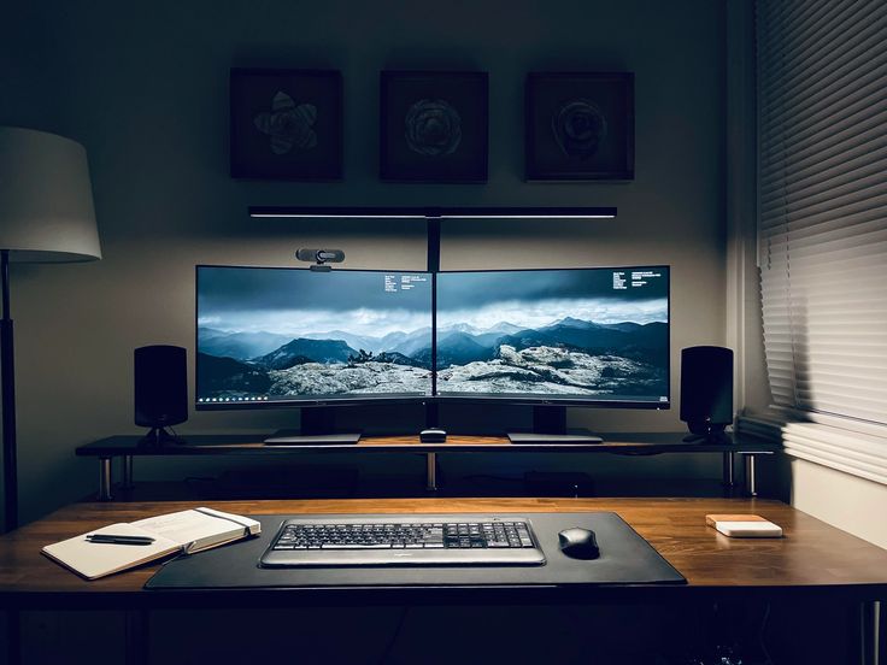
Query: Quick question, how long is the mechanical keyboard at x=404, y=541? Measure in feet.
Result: 1.5
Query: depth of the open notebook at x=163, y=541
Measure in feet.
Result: 4.3
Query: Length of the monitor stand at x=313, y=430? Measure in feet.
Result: 0.7
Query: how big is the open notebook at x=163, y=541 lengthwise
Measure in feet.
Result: 1.2
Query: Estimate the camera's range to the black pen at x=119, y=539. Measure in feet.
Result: 4.3
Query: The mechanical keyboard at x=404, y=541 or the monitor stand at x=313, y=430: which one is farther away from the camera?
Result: monitor stand
